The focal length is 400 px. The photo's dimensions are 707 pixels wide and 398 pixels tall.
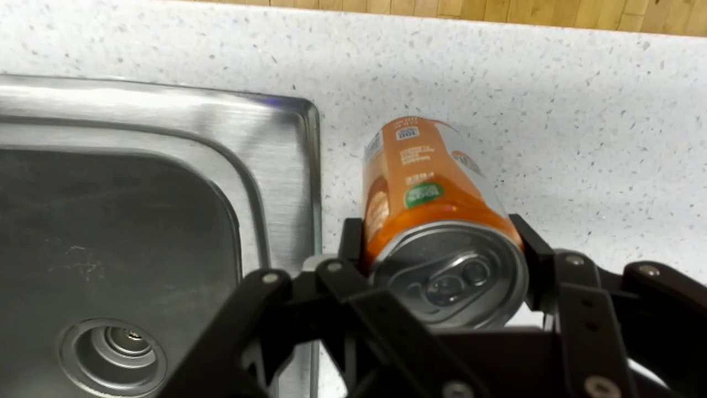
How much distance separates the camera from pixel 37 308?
27.6cm

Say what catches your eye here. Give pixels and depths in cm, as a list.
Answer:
- can (422, 177): 15.0 cm

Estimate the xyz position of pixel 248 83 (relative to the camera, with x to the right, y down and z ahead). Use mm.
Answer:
(-56, -58, 209)

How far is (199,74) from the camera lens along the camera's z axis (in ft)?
0.676

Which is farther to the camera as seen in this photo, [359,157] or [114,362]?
[114,362]

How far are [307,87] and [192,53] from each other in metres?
0.059

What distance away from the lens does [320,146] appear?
22.5 centimetres

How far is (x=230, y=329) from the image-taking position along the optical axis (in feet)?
0.309

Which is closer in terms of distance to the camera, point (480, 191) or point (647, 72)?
point (480, 191)

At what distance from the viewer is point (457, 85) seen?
21.4 cm

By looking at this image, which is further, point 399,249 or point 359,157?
point 359,157

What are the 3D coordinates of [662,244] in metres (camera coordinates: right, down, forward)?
(0.196, 0.032, 0.259)

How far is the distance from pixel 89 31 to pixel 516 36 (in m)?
0.211

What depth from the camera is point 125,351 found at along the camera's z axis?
30.3cm

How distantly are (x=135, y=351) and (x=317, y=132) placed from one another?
22.6cm

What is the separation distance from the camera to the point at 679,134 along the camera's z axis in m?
0.230

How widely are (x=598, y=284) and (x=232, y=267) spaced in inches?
8.35

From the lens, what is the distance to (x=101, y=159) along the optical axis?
0.751 ft
